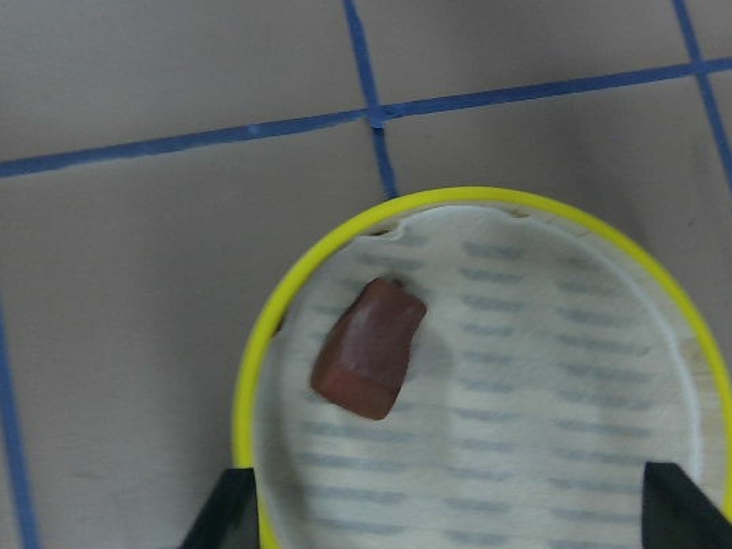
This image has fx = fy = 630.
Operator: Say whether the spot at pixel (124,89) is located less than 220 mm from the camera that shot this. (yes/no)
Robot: No.
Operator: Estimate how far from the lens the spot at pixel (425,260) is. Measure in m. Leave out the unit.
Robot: 0.310
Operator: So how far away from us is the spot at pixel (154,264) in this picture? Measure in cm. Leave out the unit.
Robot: 38.7
